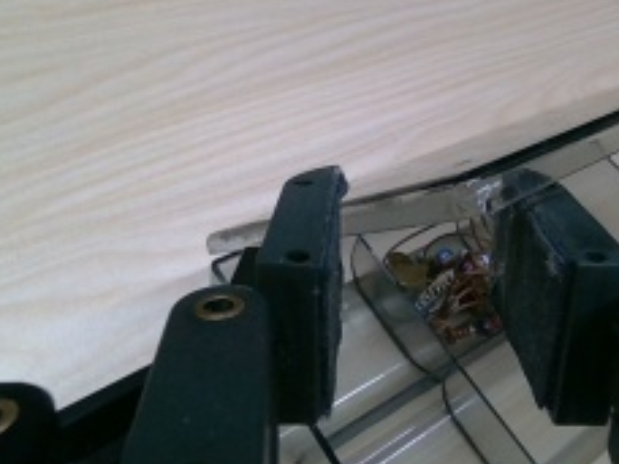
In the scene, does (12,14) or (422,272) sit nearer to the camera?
(422,272)

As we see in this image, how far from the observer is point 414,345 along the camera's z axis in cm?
22.6

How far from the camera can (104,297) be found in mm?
223

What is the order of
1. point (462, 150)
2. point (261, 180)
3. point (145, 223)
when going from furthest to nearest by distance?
point (462, 150)
point (261, 180)
point (145, 223)

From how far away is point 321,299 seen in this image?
0.081 metres

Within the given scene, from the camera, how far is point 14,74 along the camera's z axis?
28.4 centimetres

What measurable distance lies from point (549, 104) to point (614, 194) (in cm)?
11.2

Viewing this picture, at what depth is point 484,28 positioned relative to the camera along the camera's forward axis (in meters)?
0.383

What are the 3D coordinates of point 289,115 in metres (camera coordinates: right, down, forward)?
(-0.009, -0.059, 0.298)

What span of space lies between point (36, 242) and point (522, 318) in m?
0.197

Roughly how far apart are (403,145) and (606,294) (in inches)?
9.11

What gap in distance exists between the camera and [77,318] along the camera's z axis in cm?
21.7

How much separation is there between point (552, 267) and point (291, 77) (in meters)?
0.258

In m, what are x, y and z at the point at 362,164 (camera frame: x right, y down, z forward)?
(0.026, -0.033, 0.286)

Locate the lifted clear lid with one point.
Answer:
[566, 145]

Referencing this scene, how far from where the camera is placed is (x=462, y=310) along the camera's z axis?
0.707 feet

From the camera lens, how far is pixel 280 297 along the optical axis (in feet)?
0.266

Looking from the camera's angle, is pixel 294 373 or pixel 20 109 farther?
pixel 20 109
